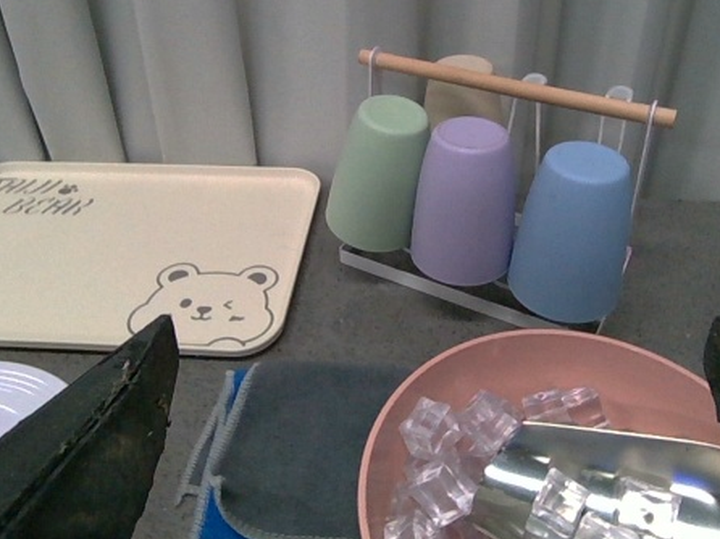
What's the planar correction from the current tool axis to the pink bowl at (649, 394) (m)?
Right by 0.141 m; down by 0.201 m
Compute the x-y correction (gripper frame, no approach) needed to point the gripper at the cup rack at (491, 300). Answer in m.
Right by 0.084 m; down by 0.268 m
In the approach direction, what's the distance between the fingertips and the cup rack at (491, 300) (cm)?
Approximately 32.7 cm
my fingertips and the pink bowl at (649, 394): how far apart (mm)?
Approximately 298 mm
